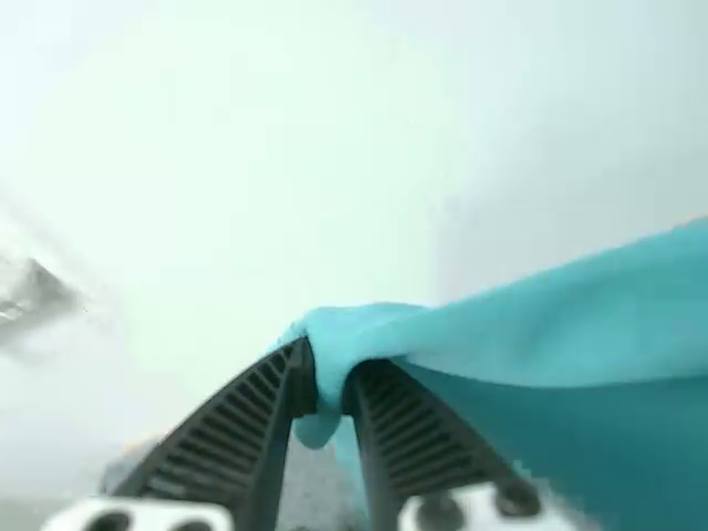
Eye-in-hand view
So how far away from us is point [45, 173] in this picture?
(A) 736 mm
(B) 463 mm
(B) 463 mm
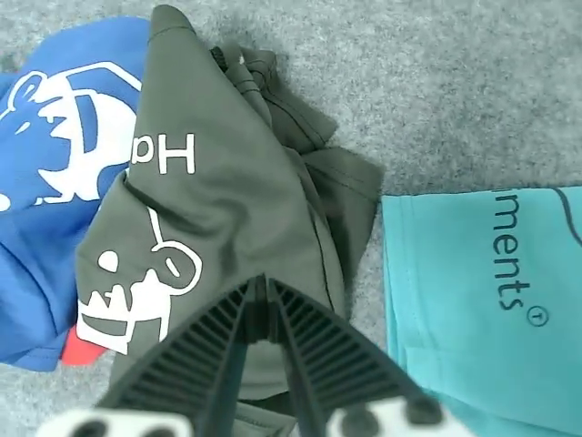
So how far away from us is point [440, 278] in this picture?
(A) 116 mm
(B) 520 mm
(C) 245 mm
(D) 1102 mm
(C) 245 mm
